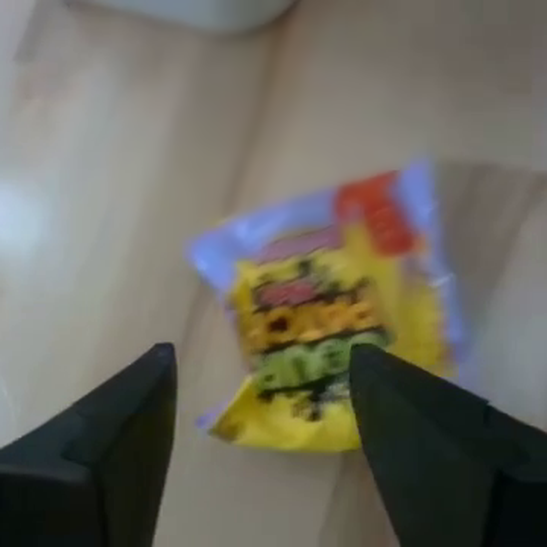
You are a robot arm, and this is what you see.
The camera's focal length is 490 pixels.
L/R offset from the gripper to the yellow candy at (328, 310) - 1.8 centimeters to the right
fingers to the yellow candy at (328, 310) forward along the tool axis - 2.0 centimeters
